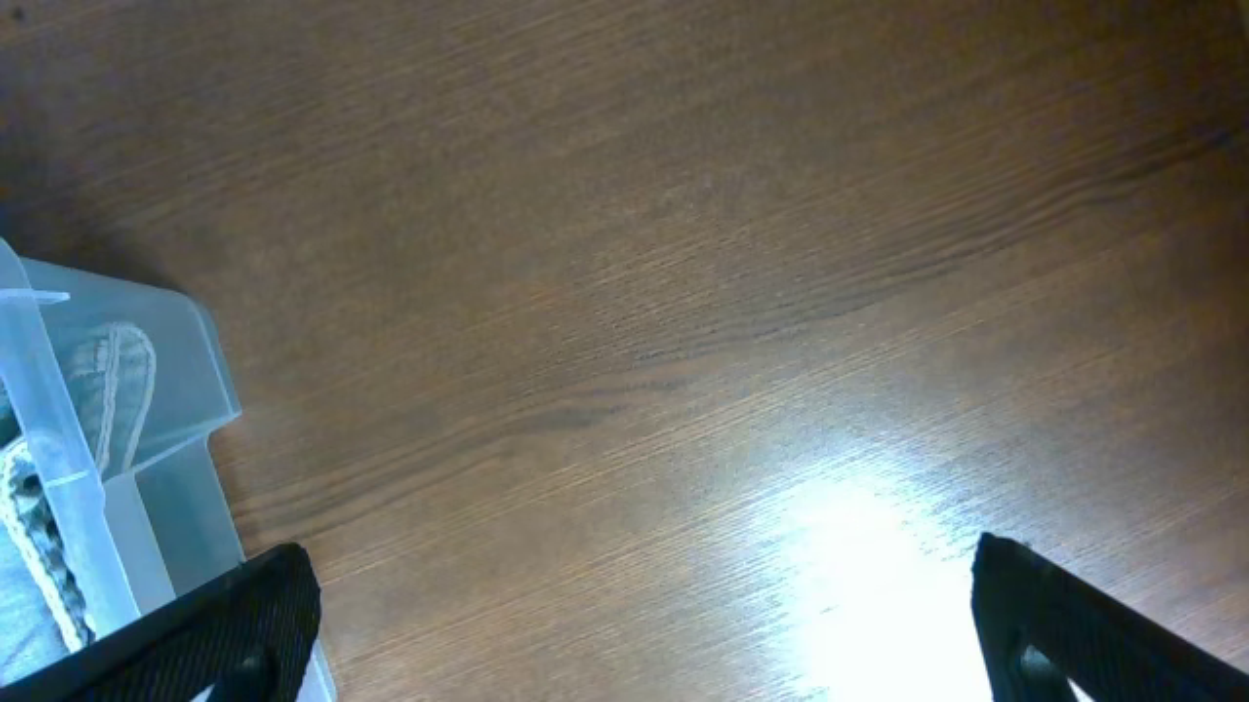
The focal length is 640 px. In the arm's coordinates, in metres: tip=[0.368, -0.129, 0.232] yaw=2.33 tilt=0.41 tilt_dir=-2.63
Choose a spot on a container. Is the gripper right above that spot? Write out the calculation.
Container: pixel (145, 525)
Going straight down, the gripper lands at: (573, 399)
Gap right in the picture ~ -0.146 m
Gap up in the picture ~ -0.030 m
Picture right, in the arm's axes = (cos(yaw), sin(yaw)) = (cos(2.33), sin(2.33)) = (-0.688, 0.725)
Picture up, in the arm's axes = (-sin(yaw), cos(yaw)) = (-0.725, -0.688)
Move = gap right * picture right + gap up * picture up = -0.146 * (-0.688, 0.725) + (-0.030) * (-0.725, -0.688) = (0.122, -0.085) m
Target = tip + move = (0.368, -0.129) + (0.122, -0.085) = (0.490, -0.214) m
Length of the move = sqrt(0.122**2 + (-0.085)**2) = 0.149 m
Lined up (within 0.02 m)? 0.149 >= 0.02, so no
